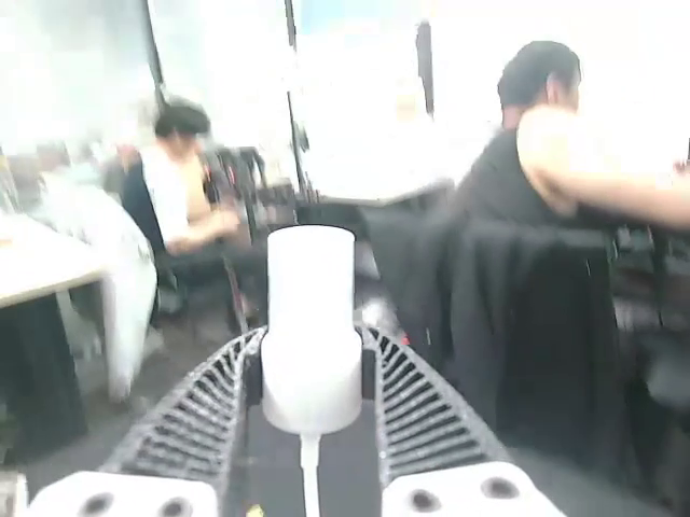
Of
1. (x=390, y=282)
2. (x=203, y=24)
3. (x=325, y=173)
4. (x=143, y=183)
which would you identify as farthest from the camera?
(x=203, y=24)

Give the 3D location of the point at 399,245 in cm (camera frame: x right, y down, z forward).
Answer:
(9.9, -1.3, 79.6)

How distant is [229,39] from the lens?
291.4 cm

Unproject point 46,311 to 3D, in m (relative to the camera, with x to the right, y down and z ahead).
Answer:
(-0.770, 0.155, 1.296)

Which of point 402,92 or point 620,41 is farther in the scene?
point 402,92

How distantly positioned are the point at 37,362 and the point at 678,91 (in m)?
2.231

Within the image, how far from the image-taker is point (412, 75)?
2.444m

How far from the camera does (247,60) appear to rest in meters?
2.928

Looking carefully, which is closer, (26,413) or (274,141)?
(26,413)

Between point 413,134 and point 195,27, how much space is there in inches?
58.72

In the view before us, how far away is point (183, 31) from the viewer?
287.8 centimetres

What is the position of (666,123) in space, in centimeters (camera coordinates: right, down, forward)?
(119.4, -47.3, 178.2)

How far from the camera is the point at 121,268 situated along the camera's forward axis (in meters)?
1.462

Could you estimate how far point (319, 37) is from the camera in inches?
109.66

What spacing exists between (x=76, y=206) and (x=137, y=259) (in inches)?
9.03

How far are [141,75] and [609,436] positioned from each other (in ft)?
9.427

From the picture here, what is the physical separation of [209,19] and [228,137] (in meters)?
0.679

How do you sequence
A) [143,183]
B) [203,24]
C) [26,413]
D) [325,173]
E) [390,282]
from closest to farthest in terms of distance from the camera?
[390,282]
[26,413]
[143,183]
[325,173]
[203,24]

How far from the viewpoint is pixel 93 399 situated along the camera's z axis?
5.420 feet

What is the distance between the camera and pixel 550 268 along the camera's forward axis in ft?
2.244

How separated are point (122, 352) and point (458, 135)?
1727 millimetres

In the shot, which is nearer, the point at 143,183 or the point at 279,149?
the point at 143,183

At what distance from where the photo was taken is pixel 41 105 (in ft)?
7.888
